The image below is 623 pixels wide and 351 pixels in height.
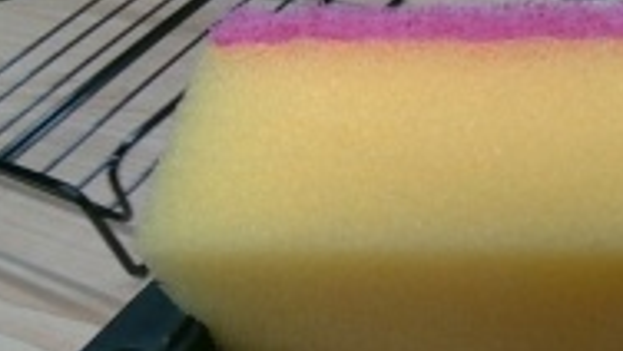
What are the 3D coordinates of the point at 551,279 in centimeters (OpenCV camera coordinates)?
(1.8, 0.8, 5.3)

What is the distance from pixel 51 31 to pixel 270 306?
392mm

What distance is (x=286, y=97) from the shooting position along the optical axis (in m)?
0.062

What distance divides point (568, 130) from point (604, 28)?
11 millimetres

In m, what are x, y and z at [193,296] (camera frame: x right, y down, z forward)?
(-0.010, 0.010, 0.064)

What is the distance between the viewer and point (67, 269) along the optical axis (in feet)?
0.940

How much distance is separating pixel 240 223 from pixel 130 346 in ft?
0.072

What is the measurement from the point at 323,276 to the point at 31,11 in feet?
1.407

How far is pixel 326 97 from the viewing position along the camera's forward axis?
6.1 cm

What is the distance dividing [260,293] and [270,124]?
1.4 cm

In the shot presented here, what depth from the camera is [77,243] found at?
0.972 feet

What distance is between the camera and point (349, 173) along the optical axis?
2.21 inches

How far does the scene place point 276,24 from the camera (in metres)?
0.066

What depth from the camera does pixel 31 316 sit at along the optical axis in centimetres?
27.3

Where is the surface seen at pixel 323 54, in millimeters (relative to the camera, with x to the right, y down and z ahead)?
(1, -10, 63)

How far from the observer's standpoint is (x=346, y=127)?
0.058m

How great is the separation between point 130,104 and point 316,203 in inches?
12.36

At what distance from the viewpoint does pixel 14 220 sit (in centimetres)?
31.6
